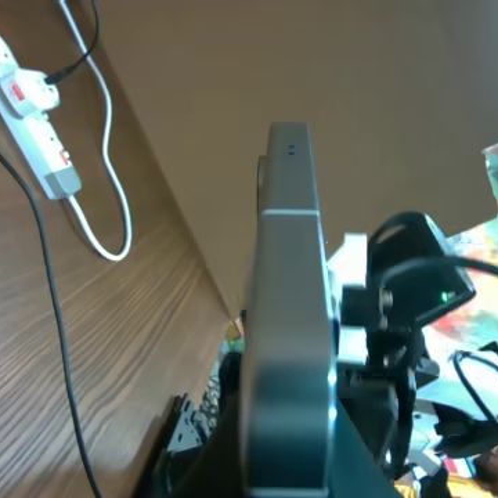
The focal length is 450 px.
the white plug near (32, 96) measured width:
4.6 cm
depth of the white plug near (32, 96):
50.8 cm
